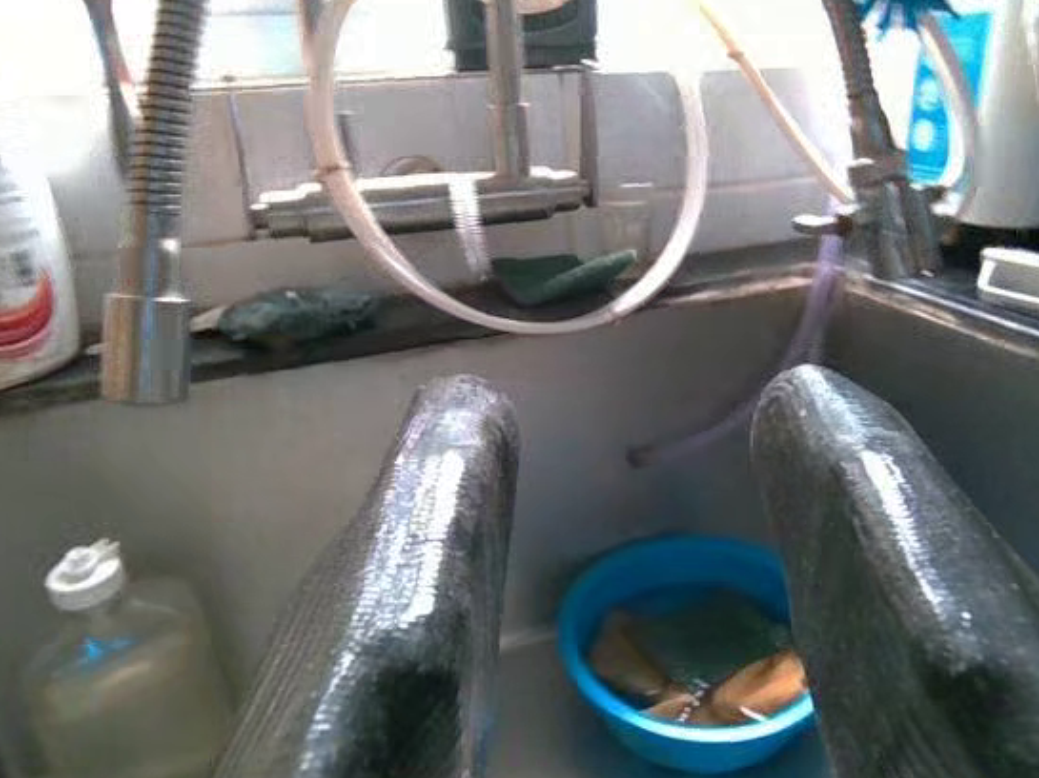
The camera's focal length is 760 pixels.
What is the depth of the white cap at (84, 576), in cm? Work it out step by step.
Real span ≈ 2.5 cm
Opposite edges: (77, 549), (93, 605)
Span in the image = √((93 - 77)² + (605 - 549)²) = 58 px
Depth = focal length · real span / span in the image = 760 · 2.5 / 58 = 32.8 cm
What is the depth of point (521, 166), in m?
0.410
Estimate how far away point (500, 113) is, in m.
0.401
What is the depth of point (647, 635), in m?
0.454
